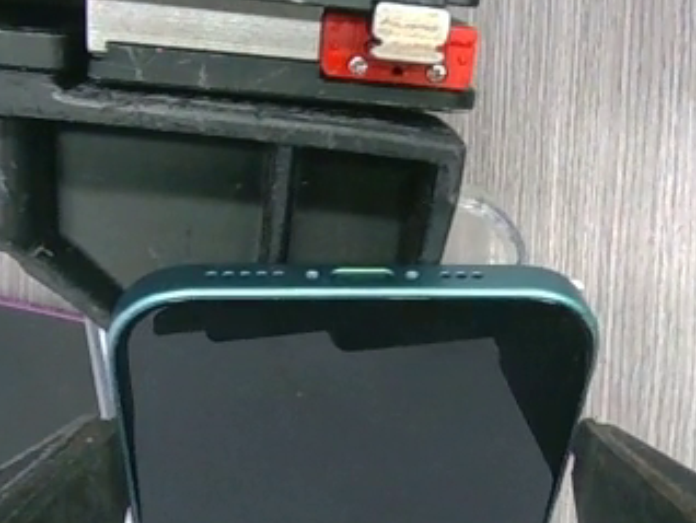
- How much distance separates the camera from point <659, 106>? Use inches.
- It's about 10.8 inches away.
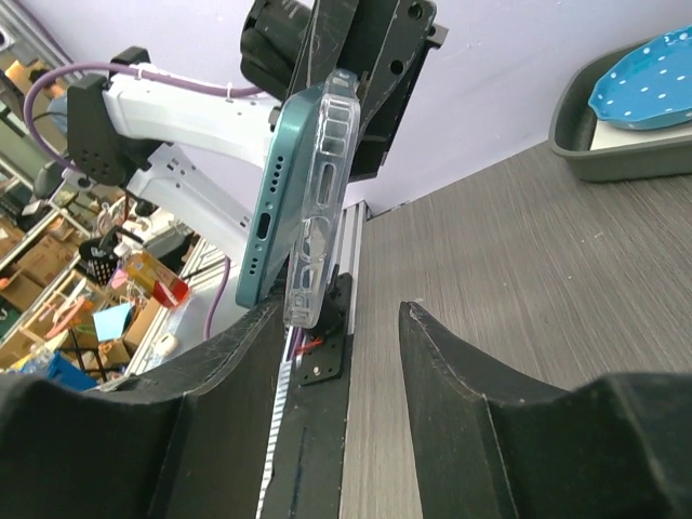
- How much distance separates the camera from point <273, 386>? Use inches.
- It's about 5.1 inches away.
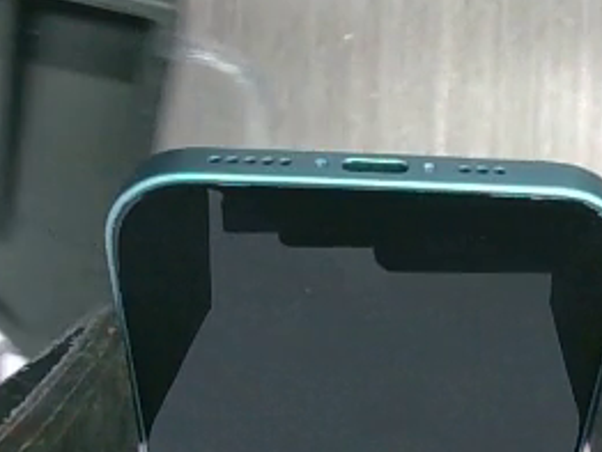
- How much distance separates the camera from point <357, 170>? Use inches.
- It's about 4.5 inches away.
